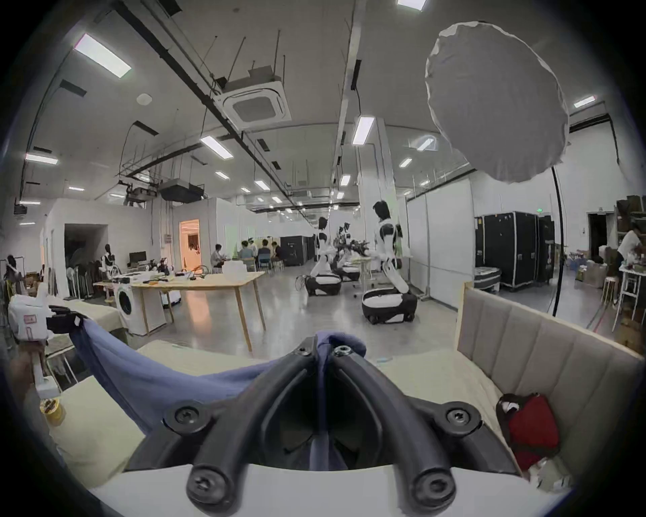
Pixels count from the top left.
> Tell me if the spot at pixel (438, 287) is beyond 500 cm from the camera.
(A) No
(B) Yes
(A) No
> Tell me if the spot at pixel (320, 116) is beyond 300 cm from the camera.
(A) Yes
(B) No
(A) Yes
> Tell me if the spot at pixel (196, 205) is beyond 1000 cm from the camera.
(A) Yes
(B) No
(B) No
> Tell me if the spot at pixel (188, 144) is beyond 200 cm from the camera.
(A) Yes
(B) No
(A) Yes
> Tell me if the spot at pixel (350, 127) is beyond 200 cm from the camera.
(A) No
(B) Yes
(B) Yes
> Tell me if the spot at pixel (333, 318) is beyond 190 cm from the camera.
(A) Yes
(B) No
(A) Yes
